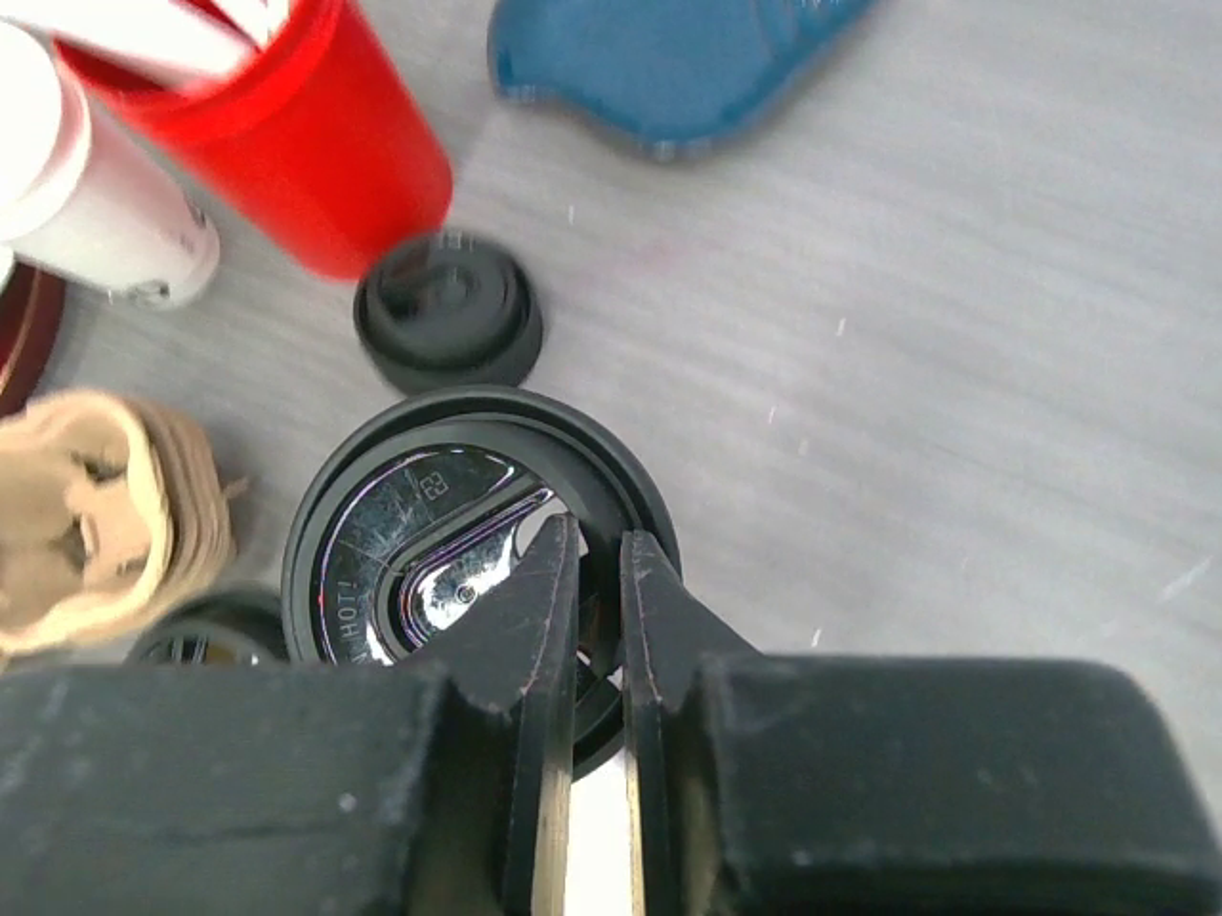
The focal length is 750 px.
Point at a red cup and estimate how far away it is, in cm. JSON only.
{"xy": [316, 142], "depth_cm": 30.9}
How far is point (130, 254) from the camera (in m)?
0.367
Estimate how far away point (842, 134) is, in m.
0.393
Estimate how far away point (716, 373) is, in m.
0.376
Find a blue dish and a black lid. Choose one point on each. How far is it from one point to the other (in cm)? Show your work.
Blue dish: at (676, 75), depth ≈ 39.7 cm
Black lid: at (447, 315), depth ≈ 35.1 cm
Difference across the image ≈ 17.7 cm
Depth difference = 39.7 - 35.1 = 4.6 cm
Straight-line distance = √(difference across the image² + depth difference²) = √(17.7² + 4.6²) = 18.3 cm
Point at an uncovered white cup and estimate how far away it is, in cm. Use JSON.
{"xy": [96, 214], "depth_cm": 33.5}
